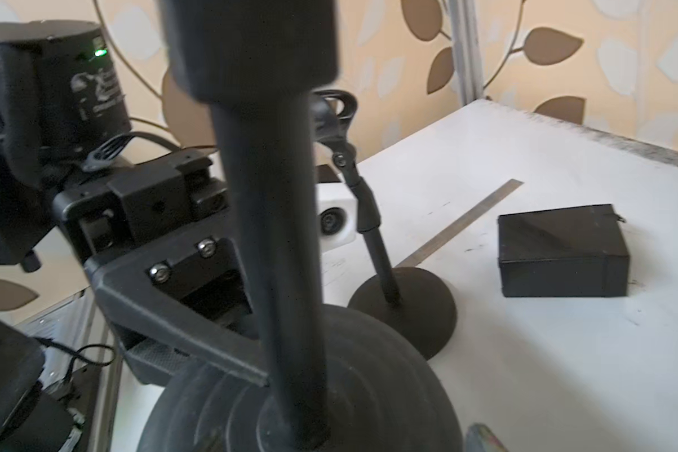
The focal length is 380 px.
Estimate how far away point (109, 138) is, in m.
0.218
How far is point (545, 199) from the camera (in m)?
0.455
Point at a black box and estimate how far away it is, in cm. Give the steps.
Position in the image: (562, 250)
Edges: (563, 208), (564, 297)
Apparent size = sqrt((564 - 563)^2 + (297 - 208)^2) = 89 px
Actual size ≈ 8.0 cm
Depth = focal length * actual size / apparent size = 380 * 8.0 / 89 = 34.2 cm
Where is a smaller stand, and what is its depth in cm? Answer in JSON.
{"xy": [410, 313], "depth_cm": 37.6}
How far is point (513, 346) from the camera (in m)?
0.329
